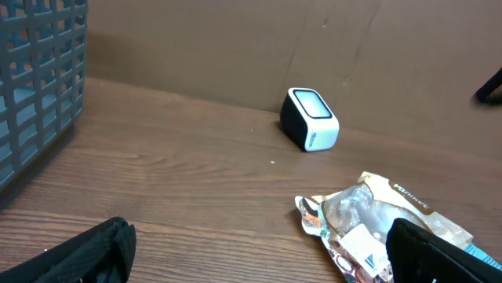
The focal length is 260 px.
1. TCP to the white sticker, side/vertical/depth components, in centimeters? Use a full sentence.
For the tool tip to get to the white sticker, move it 12.9 centimeters to the right, 16.2 centimeters down and 13.1 centimeters forward.
2. How far is the packet from where the fingertips are, in centimeters? Use a full sentence.
The separation between the fingertips and the packet measures 26.6 centimeters.
